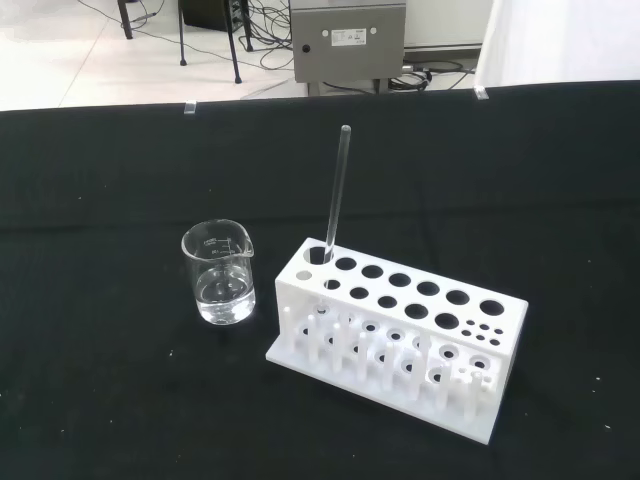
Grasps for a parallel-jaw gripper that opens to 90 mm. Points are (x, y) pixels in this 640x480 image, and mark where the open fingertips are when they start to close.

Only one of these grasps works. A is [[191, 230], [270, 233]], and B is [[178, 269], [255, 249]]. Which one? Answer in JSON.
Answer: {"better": "B", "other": "slips"}

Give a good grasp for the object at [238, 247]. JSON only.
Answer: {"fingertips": [[176, 269], [261, 253]]}

